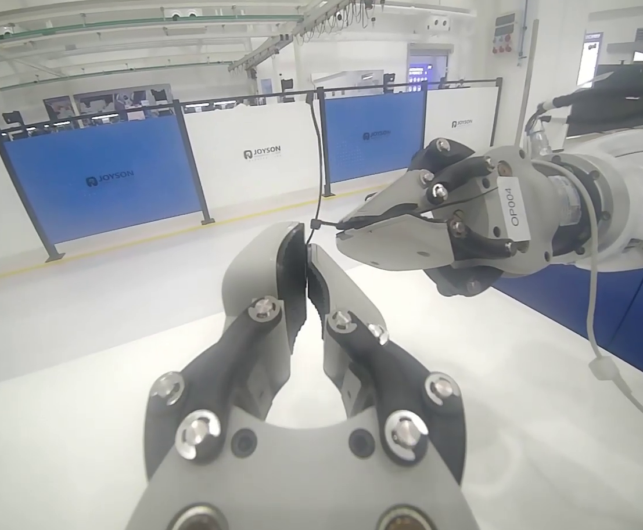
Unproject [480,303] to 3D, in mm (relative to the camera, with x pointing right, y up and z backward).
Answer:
(302, -74, -542)

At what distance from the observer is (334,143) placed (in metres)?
3.332

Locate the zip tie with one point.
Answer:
(320, 165)

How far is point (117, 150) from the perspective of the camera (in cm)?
240.8

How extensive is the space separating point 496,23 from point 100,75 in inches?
259.77

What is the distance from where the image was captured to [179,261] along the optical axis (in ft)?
7.724

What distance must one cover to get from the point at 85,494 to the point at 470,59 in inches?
239.56

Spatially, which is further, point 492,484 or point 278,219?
point 278,219

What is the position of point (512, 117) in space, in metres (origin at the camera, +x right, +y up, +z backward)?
(2.879, 2.217, -4.087)

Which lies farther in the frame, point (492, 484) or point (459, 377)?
point (459, 377)

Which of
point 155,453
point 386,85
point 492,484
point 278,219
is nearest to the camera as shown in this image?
point 155,453

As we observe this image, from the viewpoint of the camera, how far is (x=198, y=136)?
265.7 cm

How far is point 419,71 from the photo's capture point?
463.2cm

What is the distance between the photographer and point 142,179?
260.2 centimetres

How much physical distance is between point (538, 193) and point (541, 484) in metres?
0.326

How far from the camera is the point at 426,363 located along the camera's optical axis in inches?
17.18

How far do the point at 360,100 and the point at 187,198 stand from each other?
7.595 ft

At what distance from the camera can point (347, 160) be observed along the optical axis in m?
3.498
